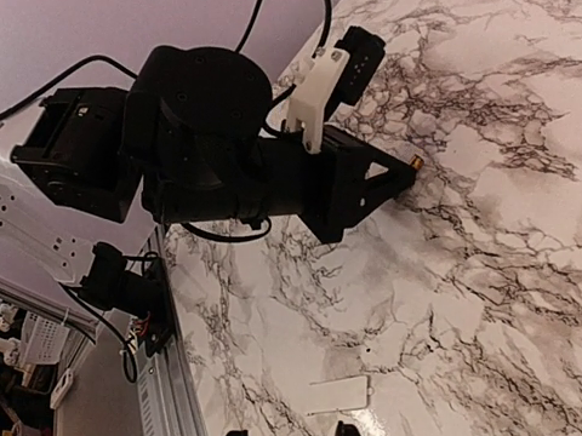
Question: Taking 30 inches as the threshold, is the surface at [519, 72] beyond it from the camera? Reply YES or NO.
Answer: NO

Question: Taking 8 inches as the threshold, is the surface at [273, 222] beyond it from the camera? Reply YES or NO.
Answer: YES

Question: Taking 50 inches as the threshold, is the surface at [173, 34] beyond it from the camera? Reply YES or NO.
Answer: NO

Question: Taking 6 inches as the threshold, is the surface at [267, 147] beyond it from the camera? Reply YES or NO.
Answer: YES

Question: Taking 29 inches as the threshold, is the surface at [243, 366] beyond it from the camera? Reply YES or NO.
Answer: NO

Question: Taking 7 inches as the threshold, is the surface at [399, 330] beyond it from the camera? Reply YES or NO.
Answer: YES

